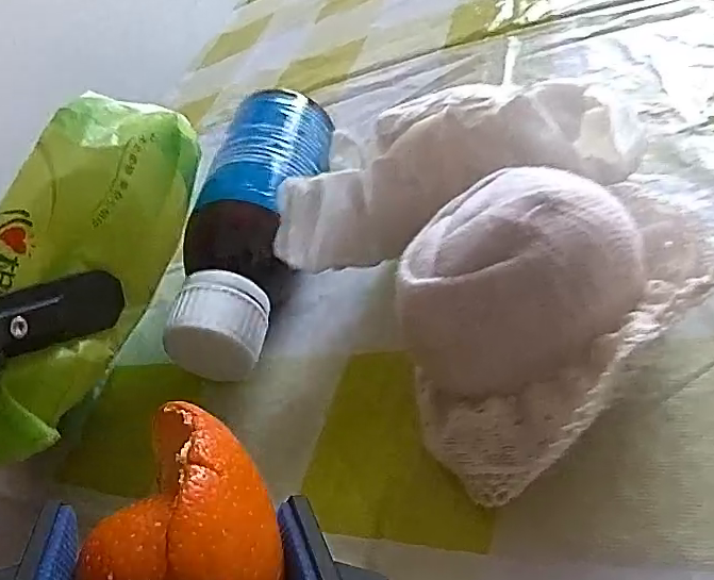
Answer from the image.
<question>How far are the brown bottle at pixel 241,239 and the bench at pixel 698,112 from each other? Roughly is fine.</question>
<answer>About 6 in, straight-line.</answer>
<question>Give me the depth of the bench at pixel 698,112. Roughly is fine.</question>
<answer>Roughly 7 in from the viewpoint.</answer>
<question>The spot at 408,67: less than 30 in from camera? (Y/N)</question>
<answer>Y</answer>
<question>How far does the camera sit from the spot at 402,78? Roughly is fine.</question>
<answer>About 12 in.</answer>
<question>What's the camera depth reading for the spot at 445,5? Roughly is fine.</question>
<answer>Looks like 13 in.</answer>
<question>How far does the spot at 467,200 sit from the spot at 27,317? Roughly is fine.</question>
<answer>Somewhere around 5 in.</answer>
